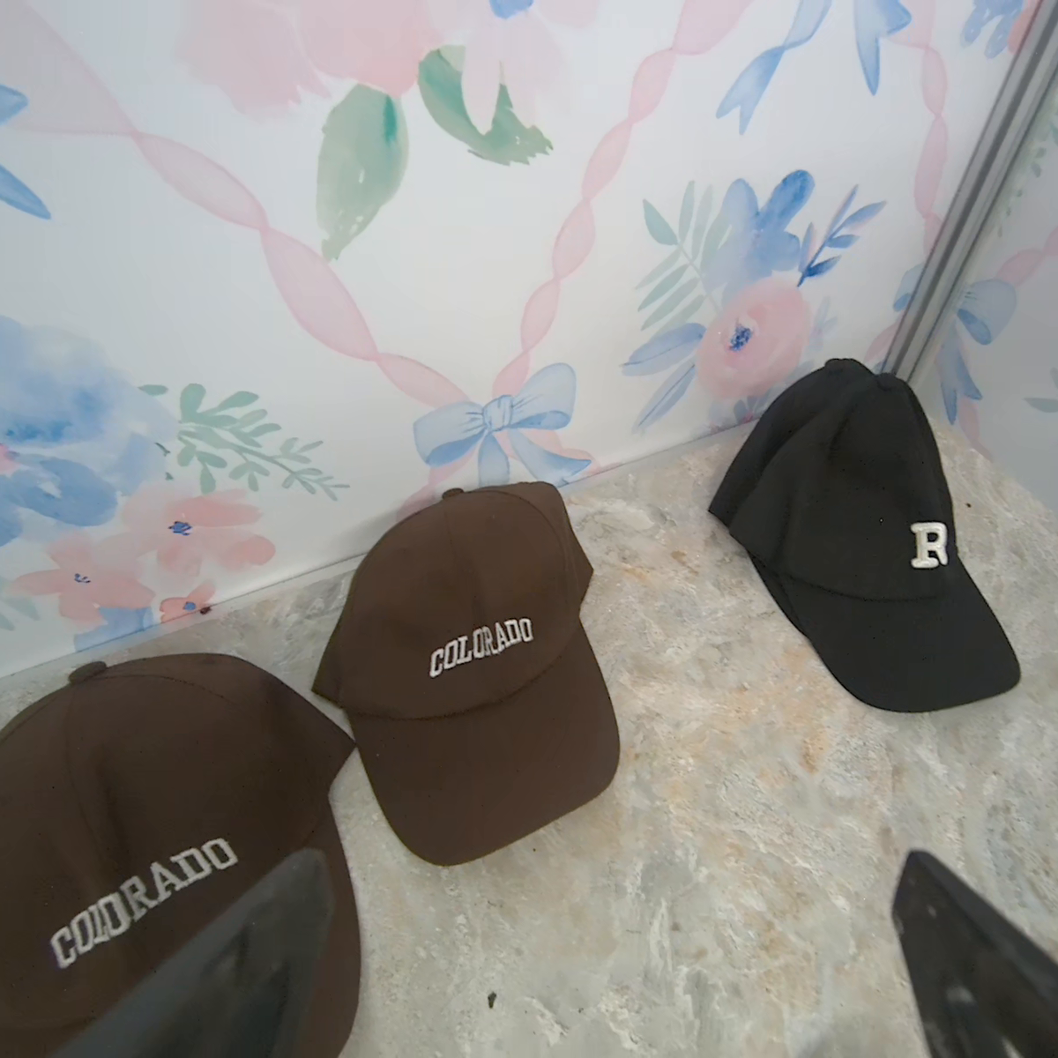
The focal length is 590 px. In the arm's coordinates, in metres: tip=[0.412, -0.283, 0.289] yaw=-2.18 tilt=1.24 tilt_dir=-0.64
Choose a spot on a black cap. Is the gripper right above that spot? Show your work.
Black cap: pixel (834, 504)
Where the gripper would land: (577, 1056)
Error right in the image ≈ 0.184 m
Error up in the image ≈ 0.300 m
Image right, in the arm's axes = (cos(yaw), sin(yaw)) = (cos(-2.18), sin(-2.18)) = (-0.572, -0.820)
Image up, in the arm's axes = (-sin(yaw), cos(yaw)) = (0.820, -0.572)
Move = error right * image right + error up * image up = 0.184 * (-0.572, -0.820) + 0.300 * (0.820, -0.572) = (0.141, -0.322) m
Goal = tip + move = (0.412, -0.283) + (0.141, -0.322) = (0.553, -0.605) m
Length of the move = sqrt(0.141^2 + (-0.322)^2) = 0.352 m
Lined up (within 0.02 m)? 0.352 >= 0.02, so no
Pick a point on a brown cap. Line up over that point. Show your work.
Brown cap: pixel (458, 666)
Where the gripper would land: (577, 1056)
Error right in the image ≈ -0.081 m
Error up in the image ≈ 0.172 m
Image right, in the arm's axes = (cos(yaw), sin(yaw)) = (cos(-2.18), sin(-2.18)) = (-0.572, -0.820)
Image up, in the arm's axes = (-sin(yaw), cos(yaw)) = (0.820, -0.572)
Move = error right * image right + error up * image up = -0.081 * (-0.572, -0.820) + 0.172 * (0.820, -0.572) = (0.187, -0.032) m
Goal = tip + move = (0.412, -0.283) + (0.187, -0.032) = (0.599, -0.315) m
Length of the move = sqrt(0.187^2 + (-0.032)^2) = 0.190 m
Lined up before moving (within 0.02 m)? 0.190 >= 0.02, so no
